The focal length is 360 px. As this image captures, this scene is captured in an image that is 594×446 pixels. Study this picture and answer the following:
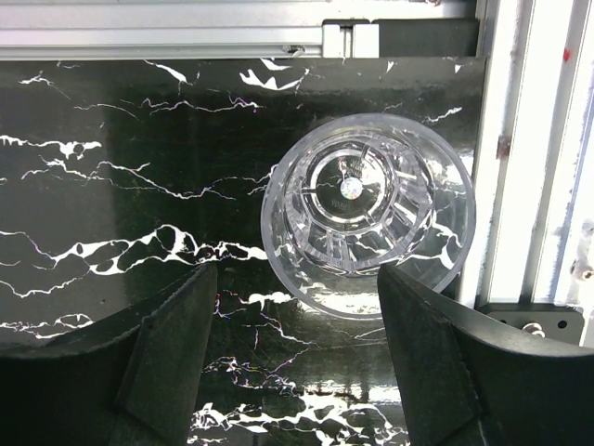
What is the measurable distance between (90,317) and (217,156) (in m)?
0.151

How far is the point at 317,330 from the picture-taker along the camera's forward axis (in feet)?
0.840

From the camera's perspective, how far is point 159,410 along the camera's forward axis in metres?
0.089

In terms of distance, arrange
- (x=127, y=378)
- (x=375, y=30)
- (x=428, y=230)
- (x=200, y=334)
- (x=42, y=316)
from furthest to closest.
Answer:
(x=42, y=316) > (x=428, y=230) > (x=375, y=30) > (x=200, y=334) > (x=127, y=378)

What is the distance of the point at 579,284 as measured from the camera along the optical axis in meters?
0.240

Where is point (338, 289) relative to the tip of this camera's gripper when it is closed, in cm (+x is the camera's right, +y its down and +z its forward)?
(2.7, 2.2, 9.2)

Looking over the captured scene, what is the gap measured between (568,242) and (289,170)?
0.186 metres

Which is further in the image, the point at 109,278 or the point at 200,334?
the point at 109,278

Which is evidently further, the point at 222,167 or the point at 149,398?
the point at 222,167

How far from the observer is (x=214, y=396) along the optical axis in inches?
10.79

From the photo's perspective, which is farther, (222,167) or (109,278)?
(109,278)

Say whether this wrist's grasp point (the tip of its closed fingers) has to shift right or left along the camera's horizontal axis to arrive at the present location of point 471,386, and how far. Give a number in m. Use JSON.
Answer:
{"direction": "right", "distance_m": 0.035}

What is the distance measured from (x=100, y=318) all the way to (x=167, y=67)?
0.584 ft

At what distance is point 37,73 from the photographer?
0.702 feet

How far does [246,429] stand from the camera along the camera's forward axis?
0.926 feet

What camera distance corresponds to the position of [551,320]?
23.9cm

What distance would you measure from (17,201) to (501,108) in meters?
0.310

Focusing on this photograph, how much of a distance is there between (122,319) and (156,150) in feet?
0.519

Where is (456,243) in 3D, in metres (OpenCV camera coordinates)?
(0.100, 0.011, 0.233)

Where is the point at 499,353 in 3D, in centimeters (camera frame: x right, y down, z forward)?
(3.4, 2.1, 6.1)

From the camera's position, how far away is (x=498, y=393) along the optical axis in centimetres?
6.0

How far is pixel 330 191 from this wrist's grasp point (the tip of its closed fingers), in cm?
9.1

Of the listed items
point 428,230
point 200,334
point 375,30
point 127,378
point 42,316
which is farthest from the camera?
point 42,316

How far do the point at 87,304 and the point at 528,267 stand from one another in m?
0.304

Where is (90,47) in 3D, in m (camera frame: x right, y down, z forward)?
(-0.123, -0.104, 0.210)

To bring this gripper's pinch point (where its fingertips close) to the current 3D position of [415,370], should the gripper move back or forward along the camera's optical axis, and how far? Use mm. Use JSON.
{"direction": "back", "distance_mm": 46}

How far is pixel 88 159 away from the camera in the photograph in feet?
0.745
